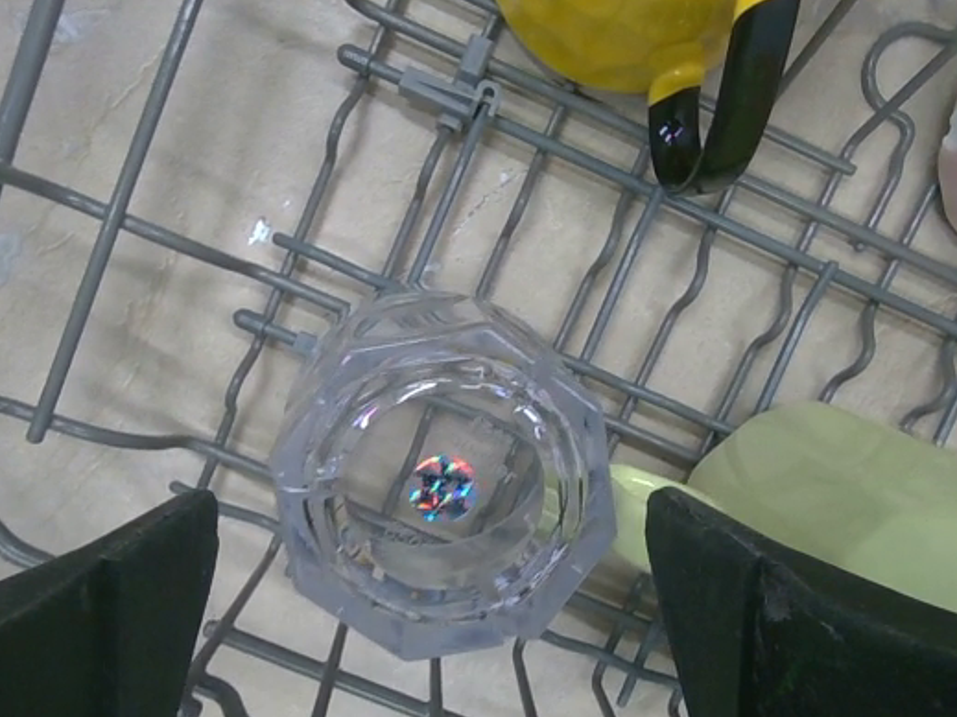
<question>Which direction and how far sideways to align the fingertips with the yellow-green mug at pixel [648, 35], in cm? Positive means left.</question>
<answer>-5.2</answer>
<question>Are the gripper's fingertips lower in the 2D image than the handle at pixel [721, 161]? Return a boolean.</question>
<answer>true</answer>
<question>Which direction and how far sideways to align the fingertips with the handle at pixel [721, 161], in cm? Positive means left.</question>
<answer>-7.1</answer>
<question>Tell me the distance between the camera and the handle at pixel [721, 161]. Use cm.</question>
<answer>17.5</answer>
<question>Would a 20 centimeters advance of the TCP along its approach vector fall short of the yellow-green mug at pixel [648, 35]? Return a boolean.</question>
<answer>false</answer>
